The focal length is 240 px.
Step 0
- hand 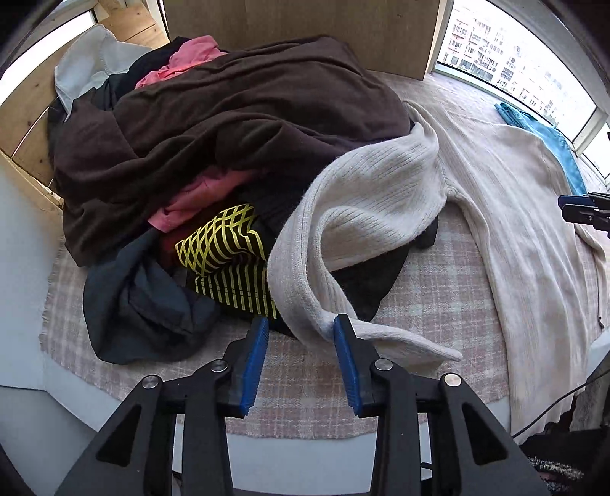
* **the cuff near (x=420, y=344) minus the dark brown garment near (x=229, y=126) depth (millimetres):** -21
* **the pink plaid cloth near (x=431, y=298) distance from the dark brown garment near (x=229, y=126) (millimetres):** 228
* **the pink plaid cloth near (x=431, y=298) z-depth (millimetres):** 195
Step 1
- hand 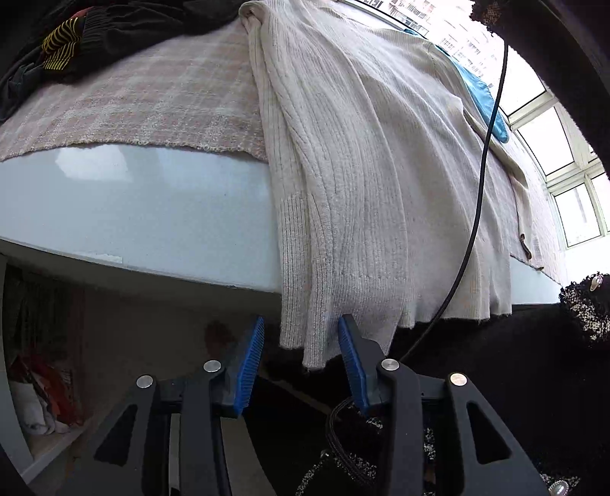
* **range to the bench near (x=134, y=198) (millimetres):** 93
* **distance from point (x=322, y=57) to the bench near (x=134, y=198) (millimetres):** 164
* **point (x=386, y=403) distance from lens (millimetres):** 61
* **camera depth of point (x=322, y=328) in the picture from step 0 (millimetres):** 115
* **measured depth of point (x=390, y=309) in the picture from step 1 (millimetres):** 115
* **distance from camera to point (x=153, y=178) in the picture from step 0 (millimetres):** 166
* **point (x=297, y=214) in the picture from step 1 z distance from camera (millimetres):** 110
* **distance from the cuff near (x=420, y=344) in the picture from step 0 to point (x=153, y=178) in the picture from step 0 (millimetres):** 243
